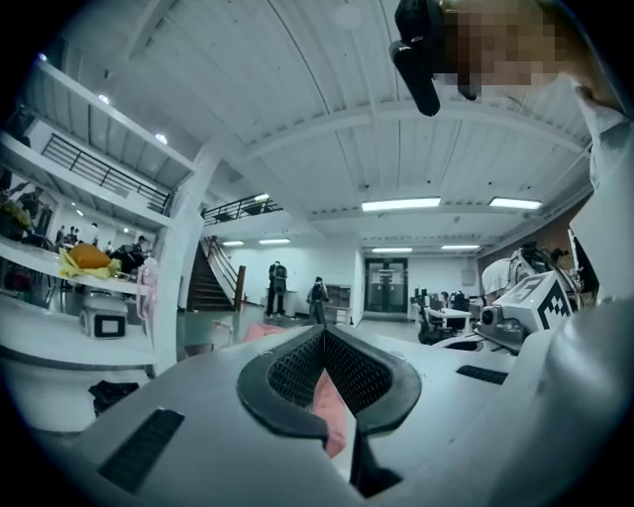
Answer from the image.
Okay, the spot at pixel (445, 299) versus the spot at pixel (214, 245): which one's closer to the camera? The spot at pixel (445, 299)
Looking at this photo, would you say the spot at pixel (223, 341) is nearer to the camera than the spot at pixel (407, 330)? Yes
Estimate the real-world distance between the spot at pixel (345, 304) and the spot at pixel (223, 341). Around 3.1 m
